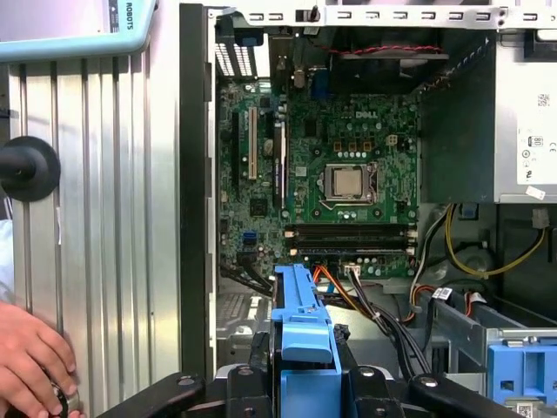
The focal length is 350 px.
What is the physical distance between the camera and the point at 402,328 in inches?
14.48

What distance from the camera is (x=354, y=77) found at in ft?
1.055

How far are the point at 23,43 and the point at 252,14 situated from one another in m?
0.319

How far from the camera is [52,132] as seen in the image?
437 mm

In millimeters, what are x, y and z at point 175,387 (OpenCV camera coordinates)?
(-30, 51, 99)

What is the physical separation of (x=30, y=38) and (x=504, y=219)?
612 millimetres

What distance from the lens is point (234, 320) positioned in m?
0.326

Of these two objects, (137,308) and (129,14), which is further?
(137,308)

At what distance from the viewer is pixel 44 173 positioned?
43.1 centimetres

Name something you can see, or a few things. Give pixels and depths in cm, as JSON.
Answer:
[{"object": "blue carrier", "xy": [300, 318], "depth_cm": 14.1}]

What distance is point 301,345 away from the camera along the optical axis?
120mm

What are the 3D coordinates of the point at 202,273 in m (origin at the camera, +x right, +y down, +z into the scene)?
(-0.060, 0.047, 0.269)

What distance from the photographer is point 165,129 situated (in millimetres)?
437

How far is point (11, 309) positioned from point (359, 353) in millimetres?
446

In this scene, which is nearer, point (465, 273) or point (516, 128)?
point (516, 128)

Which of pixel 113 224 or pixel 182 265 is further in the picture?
pixel 113 224

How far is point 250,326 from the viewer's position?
0.990 ft

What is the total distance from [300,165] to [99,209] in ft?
0.863
